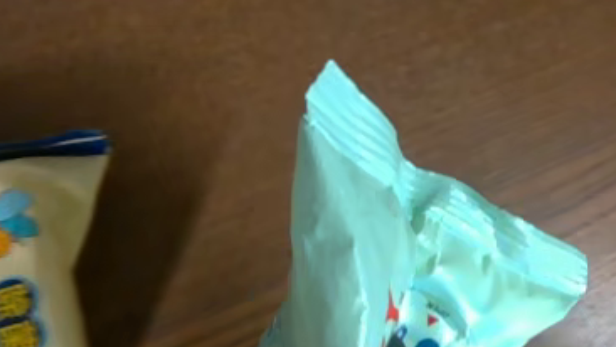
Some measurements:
Please tell me the depth of pixel <83, 275> as seen from the camera.
19.2 cm, roughly.
Pixel <261, 304> — depth?
Roughly 20.1 cm.
Guess how far pixel <477, 95> is from the lens.
22.7 cm or so.
what is distance of pixel <64, 152> to the camera
Roughly 16.9 cm.
Which has the larger distance to the camera, pixel <91, 19> or pixel <568, 29>?
That's pixel <568, 29>.
Depth of pixel <187, 184> from the viewer?
Approximately 20.2 cm.
